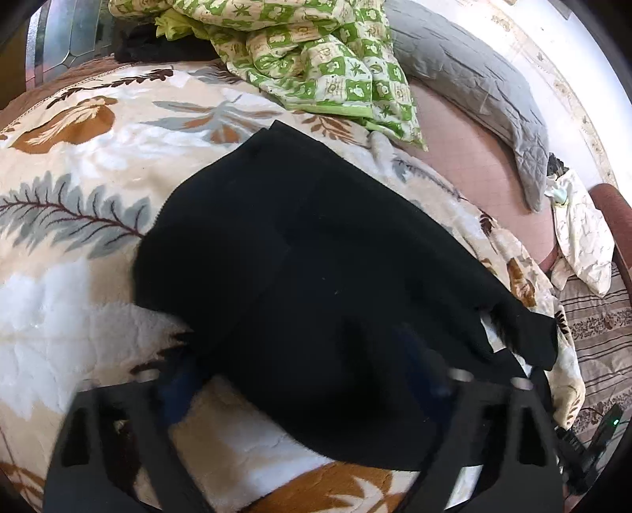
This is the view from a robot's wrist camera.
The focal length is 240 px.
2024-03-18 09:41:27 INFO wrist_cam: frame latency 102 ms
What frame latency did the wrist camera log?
102 ms

Please report the distance between the lens and point (364, 372). Round it. Don't use digits.
four inches

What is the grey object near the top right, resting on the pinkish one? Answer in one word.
Pillow

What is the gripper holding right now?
Nothing, as far as can be seen

whether point (361, 63) is farther from the viewer than the point at (316, 257)
True or false?
true

What distance separates the green checked quilt at (316, 59) from the camera? Round it. Don't use digits.
ten inches

Using depth, how far is the green checked quilt at (316, 59) from the point at (316, 257)? Round it. Don't use digits.
twelve inches

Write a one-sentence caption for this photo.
A black garment lies spread out on a leaf-patterned bedspread, with a gripper's dark jaws in the foreground.

